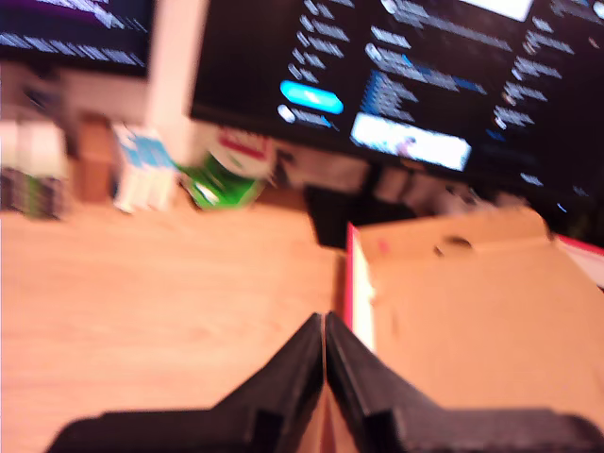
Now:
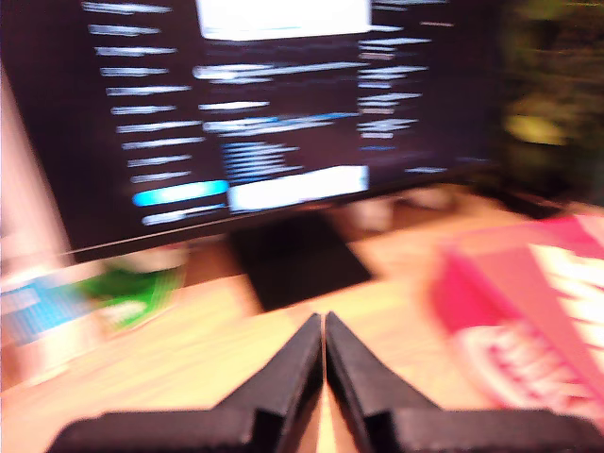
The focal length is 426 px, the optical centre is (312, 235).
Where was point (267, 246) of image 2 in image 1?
[343, 205]
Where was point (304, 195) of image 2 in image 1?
[404, 150]
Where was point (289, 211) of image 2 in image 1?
[383, 159]
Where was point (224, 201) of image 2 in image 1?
[336, 121]
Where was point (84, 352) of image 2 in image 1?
[162, 207]
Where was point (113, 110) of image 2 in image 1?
out of view
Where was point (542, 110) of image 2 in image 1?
out of view
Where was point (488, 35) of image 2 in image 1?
out of view
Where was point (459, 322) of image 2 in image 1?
hidden
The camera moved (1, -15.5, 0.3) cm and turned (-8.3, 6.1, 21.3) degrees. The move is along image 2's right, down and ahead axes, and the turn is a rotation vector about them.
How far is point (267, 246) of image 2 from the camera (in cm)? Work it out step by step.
In image 1: (343, 205)
Lens distortion: small
With the camera's turn undone = (343, 205) rotated by (8.3, -6.1, -21.3) degrees = (274, 142)
Shift in y = 142 − 246 = -104 px
Pixels from centre = 142 − 235 = -93 px
Depth = (focal length × move down − pixels from centre × move ahead) / shift = (426 × (-15.5) − (-93) × 0.3) / (-104) = (-6603 − (-27.9)) / (-104) = -6575.1 / (-104) = 63.2 cm
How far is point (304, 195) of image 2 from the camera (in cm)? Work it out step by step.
In image 1: (404, 150)
Lens distortion: small
With the camera's turn undone = (404, 150) rotated by (8.3, -6.1, -21.3) degrees = (312, 66)
Shift in y = 66 − 195 = -129 px
Pixels from centre = 66 − 235 = -169 px
Depth = (focal length × move down − pixels from centre × move ahead) / shift = (426 × (-15.5) − (-169) × 0.3) / (-129) = (-6603 − (-50.7)) / (-129) = -6552.3 / (-129) = 50.8 cm
